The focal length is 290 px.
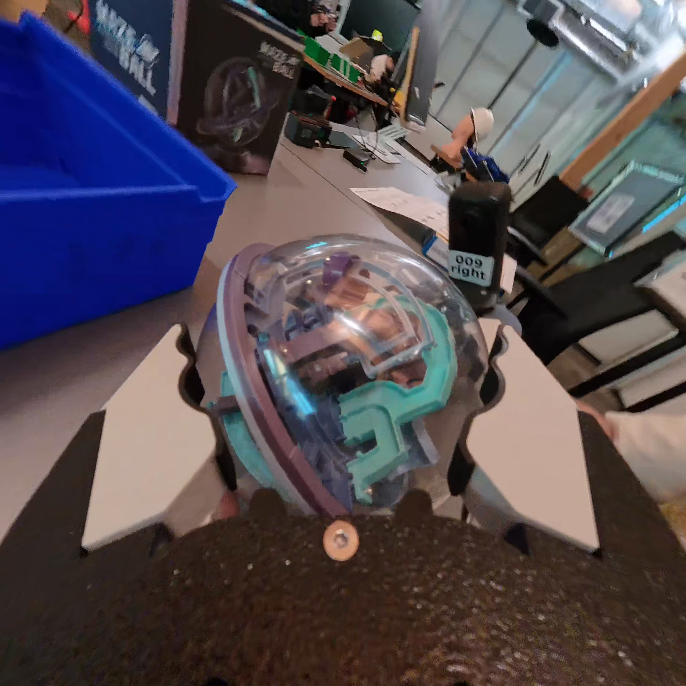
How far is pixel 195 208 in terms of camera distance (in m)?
0.19

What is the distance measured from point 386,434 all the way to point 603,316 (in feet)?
3.59

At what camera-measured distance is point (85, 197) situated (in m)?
0.13

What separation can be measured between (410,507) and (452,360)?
0.07 m

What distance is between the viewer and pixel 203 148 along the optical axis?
0.38m

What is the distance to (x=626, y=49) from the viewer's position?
13.347ft

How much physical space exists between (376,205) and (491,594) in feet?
2.34

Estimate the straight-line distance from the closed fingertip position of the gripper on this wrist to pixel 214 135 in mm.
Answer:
374

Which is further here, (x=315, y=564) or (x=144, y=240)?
(x=144, y=240)

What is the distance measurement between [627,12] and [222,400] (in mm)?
6734

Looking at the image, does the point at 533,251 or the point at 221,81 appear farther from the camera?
the point at 533,251

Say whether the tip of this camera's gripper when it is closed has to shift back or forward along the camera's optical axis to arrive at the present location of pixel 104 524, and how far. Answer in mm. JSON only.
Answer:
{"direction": "back", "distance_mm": 97}

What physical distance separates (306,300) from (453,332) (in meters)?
0.07

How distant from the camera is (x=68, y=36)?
6.094 feet

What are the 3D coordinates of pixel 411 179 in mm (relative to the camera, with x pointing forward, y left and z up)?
(1117, -267, 634)

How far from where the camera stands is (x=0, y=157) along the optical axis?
239mm

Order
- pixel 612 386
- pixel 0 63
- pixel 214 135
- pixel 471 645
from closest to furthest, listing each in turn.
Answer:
pixel 471 645, pixel 0 63, pixel 214 135, pixel 612 386

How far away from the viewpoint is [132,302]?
0.21 m

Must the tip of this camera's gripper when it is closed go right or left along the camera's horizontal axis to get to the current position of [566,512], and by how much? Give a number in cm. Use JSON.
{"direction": "right", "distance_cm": 4.5}

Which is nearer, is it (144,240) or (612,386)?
(144,240)

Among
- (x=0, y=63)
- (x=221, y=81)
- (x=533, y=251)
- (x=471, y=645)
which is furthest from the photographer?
(x=533, y=251)

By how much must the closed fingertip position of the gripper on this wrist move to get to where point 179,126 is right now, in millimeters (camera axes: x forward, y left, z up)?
(184, 191, 239)

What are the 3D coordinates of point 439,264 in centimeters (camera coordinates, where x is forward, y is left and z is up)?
(64.0, -21.5, 17.5)

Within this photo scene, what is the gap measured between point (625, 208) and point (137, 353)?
5.627 feet

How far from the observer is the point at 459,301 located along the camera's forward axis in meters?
0.14

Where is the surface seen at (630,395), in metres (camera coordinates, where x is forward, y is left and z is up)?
(2.960, -2.960, -0.538)

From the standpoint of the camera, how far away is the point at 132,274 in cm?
19.3
